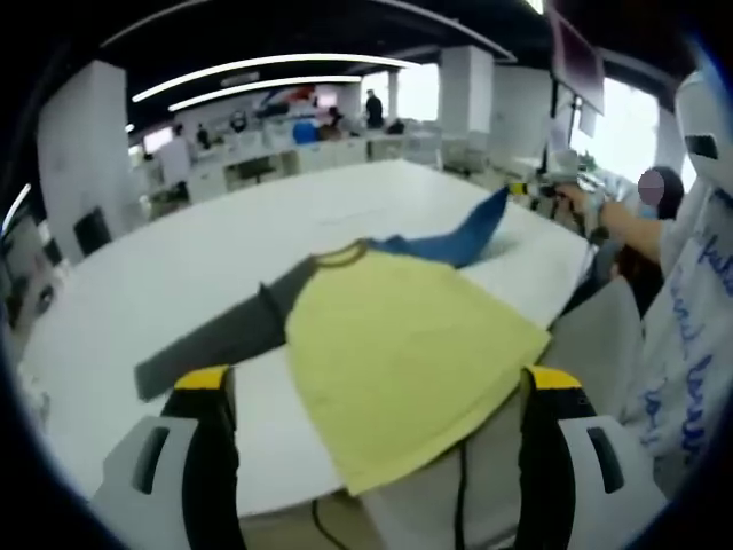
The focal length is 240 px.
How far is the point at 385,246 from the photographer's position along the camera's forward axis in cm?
55.2

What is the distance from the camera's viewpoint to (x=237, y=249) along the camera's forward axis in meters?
0.555

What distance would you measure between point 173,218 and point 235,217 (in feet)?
1.346

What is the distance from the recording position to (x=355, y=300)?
41.3 cm

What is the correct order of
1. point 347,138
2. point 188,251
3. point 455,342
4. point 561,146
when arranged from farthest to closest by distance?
point 347,138 > point 561,146 > point 188,251 > point 455,342

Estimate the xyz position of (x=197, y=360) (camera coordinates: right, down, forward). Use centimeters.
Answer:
(-28.3, 14.4, 28.9)

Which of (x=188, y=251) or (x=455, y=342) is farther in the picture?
(x=188, y=251)

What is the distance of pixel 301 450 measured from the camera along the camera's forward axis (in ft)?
0.690

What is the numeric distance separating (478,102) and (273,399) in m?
4.832

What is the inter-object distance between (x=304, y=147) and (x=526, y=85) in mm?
4165

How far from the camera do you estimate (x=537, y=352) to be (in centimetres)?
30.8

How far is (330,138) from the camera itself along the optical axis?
2.336m

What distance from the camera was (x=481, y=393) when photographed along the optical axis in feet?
0.878

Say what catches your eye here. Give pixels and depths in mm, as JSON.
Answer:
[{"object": "white table", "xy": [195, 258], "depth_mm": 522}]

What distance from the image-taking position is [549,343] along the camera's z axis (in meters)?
0.319

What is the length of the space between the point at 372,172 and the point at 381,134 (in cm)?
203.0

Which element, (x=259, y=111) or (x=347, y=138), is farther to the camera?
(x=259, y=111)

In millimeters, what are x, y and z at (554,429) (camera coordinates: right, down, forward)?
(59, 53, 51)
